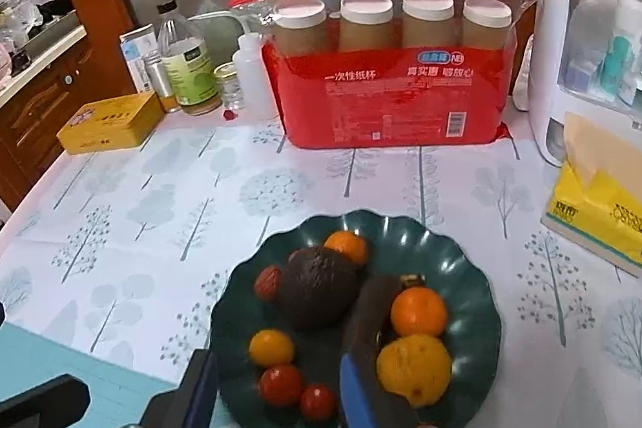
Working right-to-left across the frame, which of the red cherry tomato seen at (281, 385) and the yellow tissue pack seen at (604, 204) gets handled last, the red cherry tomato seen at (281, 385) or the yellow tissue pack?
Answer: The red cherry tomato
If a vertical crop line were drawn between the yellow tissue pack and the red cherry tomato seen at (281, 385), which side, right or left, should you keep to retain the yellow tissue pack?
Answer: Right
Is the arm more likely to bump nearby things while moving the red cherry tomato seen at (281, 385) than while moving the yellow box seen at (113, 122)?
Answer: No
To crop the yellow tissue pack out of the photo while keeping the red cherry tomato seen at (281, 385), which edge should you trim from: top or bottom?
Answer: Top
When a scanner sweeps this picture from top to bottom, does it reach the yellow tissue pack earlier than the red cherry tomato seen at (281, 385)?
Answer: Yes
